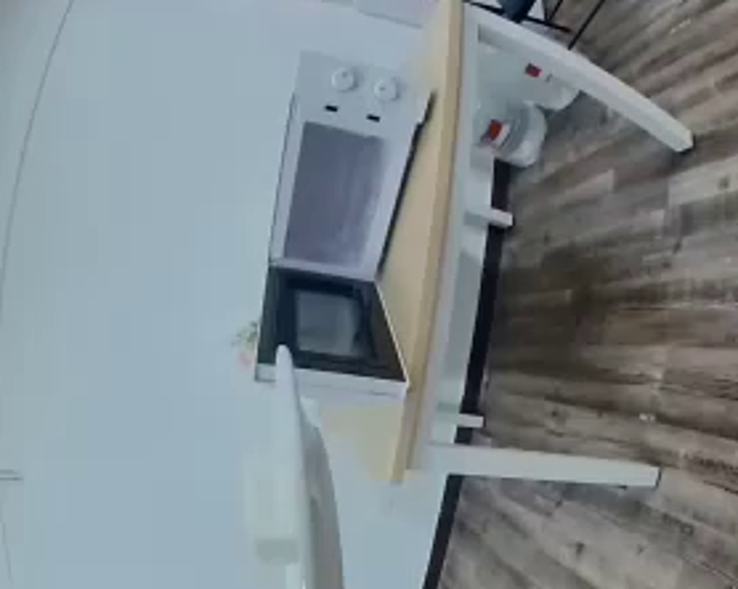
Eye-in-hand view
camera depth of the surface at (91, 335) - 1.43 meters
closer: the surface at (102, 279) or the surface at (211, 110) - the surface at (102, 279)
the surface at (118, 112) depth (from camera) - 1.62 meters
